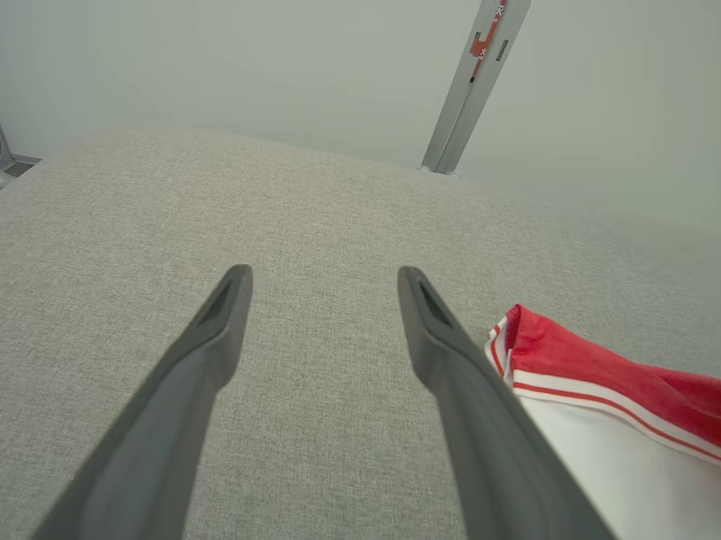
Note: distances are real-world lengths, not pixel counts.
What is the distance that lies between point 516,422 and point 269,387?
18.1cm

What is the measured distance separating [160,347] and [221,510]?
10.1 centimetres

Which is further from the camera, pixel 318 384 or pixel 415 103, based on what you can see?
pixel 415 103

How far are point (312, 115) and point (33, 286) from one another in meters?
0.61

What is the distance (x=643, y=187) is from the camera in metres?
0.84

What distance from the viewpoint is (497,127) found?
2.473 feet

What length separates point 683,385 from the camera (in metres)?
0.27

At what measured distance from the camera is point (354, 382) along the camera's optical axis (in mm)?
237

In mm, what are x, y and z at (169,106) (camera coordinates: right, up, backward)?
(-397, 342, -703)

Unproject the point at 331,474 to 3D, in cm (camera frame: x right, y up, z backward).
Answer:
(-1.6, -11.2, -20.1)

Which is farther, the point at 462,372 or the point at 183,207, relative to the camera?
the point at 183,207

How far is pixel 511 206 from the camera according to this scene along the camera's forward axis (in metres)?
0.46

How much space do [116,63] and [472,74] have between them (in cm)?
68.7

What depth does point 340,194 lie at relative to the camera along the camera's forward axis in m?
0.39

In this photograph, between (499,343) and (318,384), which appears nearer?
(318,384)

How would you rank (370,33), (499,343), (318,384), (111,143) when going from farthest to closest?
1. (370,33)
2. (111,143)
3. (499,343)
4. (318,384)

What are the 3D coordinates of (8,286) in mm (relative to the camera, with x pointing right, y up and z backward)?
(-245, -13, -221)

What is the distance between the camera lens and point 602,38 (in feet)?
2.13

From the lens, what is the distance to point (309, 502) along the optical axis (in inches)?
7.47

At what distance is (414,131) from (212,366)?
75.8cm

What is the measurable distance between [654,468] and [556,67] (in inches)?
26.56

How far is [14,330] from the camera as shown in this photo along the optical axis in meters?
0.20

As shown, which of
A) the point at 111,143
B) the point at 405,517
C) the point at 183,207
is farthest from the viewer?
the point at 111,143
